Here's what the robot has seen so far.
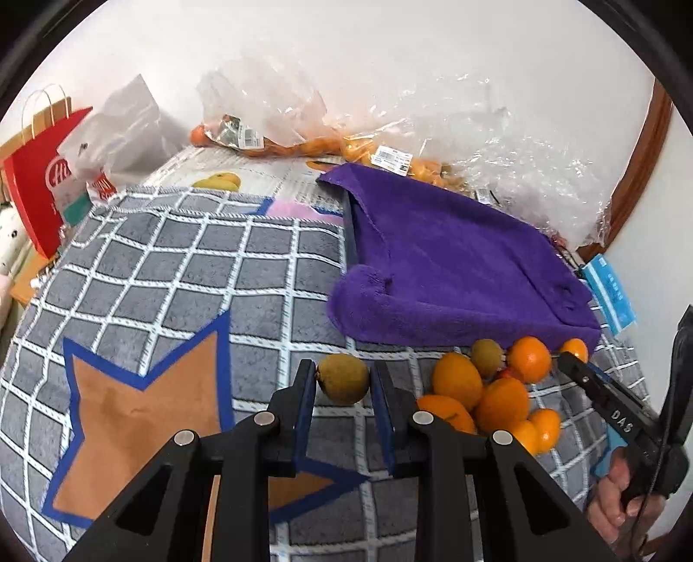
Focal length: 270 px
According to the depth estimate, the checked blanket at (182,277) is 0.167m from the camera.
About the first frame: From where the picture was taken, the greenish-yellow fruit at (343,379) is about 0.114m away.
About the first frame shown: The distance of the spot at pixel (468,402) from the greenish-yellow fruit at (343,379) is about 0.081m.
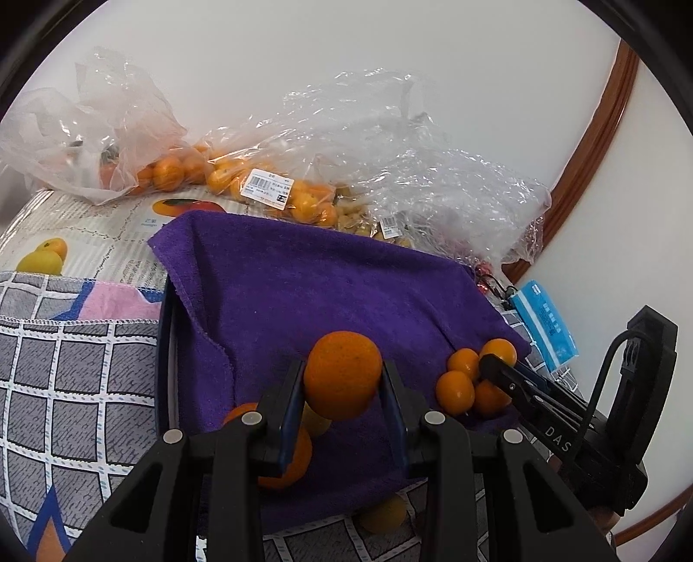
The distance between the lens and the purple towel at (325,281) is 0.237m.
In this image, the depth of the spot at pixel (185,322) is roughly 0.138m.
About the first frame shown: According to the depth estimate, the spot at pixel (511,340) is 0.183m from the camera.
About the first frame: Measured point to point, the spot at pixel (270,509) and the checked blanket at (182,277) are 0.159m apart.
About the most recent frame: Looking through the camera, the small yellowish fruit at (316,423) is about 0.129m away.
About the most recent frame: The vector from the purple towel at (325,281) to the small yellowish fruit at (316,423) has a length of 0.135m.
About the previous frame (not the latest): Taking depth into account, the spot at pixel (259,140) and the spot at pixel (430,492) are 0.368m apart.
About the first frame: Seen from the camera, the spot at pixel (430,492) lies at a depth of 0.047m.
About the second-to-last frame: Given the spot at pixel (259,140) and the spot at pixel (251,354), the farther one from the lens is the spot at pixel (259,140).
